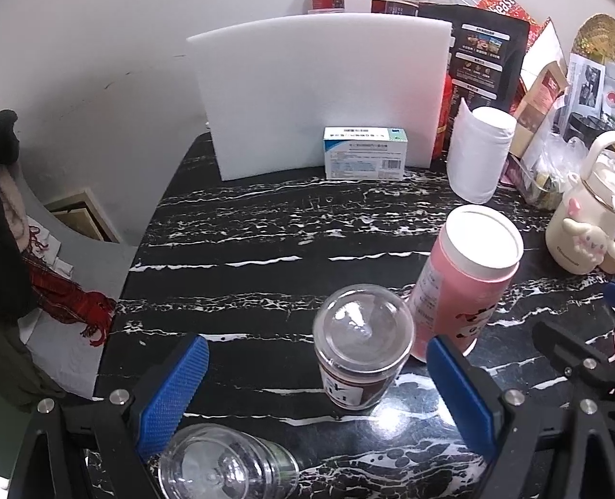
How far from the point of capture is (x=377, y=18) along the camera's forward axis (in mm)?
282

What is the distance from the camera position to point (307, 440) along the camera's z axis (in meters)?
0.22

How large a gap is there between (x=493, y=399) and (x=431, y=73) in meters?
0.41

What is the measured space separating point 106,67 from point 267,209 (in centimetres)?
58.8

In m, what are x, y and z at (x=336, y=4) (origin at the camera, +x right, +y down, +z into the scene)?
(0.049, -0.452, 0.401)

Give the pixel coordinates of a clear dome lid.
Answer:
(358, 345)

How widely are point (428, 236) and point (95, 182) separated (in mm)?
937

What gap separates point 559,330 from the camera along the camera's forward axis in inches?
9.71

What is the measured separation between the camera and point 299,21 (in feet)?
0.97

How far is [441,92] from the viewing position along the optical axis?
352mm

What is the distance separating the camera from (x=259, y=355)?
0.930 feet

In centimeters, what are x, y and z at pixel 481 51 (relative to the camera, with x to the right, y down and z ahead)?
(27.9, -32.3, 33.3)

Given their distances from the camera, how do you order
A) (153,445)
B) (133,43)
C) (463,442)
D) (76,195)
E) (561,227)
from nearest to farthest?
(153,445) → (463,442) → (561,227) → (133,43) → (76,195)

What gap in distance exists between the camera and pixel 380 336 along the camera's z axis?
16.2cm

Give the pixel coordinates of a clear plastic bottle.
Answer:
(224, 470)

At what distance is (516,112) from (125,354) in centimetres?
65.4

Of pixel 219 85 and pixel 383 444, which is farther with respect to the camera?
pixel 219 85

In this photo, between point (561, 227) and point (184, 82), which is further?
point (184, 82)

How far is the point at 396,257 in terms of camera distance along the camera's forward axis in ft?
1.14
